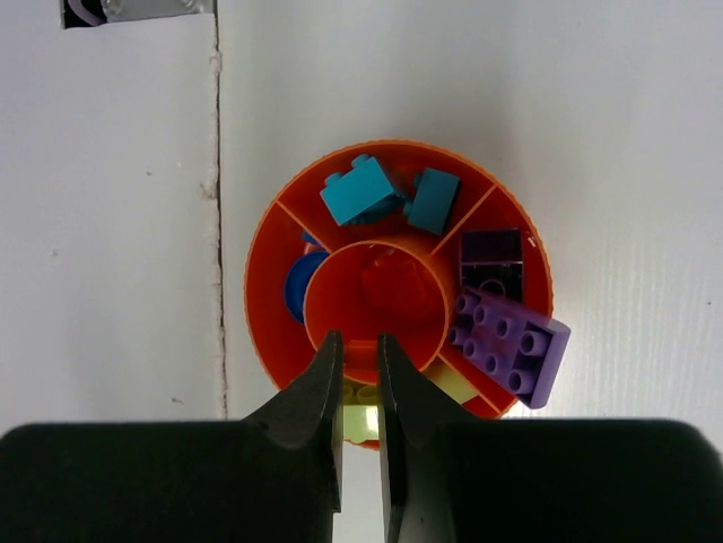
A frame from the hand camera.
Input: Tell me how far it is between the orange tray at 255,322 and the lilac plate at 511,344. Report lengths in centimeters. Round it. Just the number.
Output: 13
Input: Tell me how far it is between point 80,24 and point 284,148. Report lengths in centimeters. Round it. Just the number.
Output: 19
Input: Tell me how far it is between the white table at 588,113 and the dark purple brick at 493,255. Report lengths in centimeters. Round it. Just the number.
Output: 12
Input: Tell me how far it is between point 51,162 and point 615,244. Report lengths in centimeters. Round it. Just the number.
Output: 42
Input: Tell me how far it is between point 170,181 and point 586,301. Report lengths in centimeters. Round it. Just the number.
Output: 30
